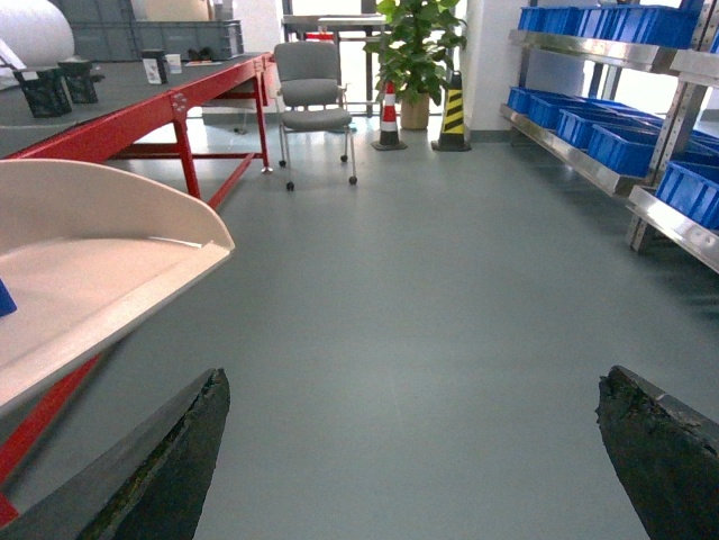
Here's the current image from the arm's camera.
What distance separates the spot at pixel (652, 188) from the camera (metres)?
1.927 metres
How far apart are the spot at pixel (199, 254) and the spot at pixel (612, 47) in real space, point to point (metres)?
2.346 metres
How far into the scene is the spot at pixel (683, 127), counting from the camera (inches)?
71.3 inches
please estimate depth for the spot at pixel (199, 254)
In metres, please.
0.309 metres
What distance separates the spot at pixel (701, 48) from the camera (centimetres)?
164.4 centimetres
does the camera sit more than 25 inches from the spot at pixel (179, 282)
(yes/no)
No
